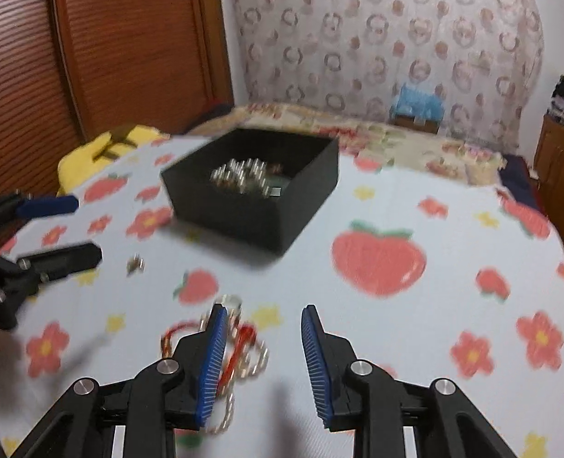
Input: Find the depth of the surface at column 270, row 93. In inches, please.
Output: 85.6
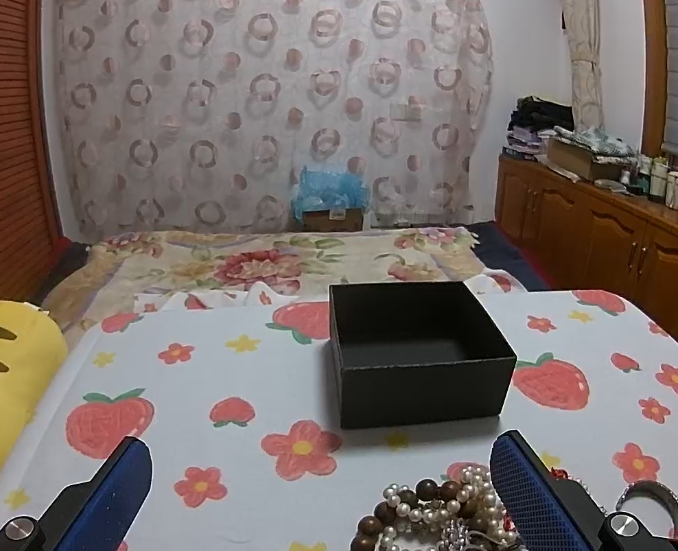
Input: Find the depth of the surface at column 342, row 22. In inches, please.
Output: 74.2
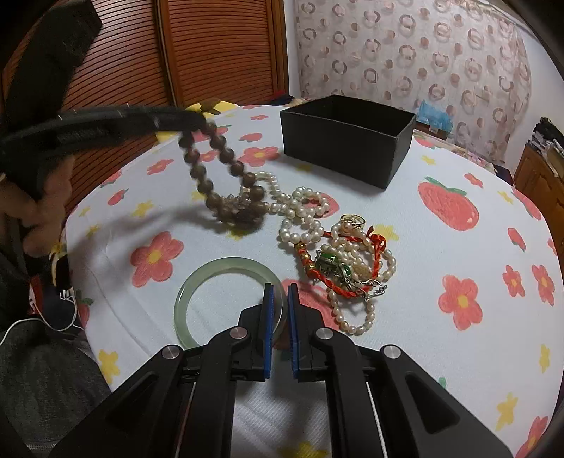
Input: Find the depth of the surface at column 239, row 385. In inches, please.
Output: 3.8
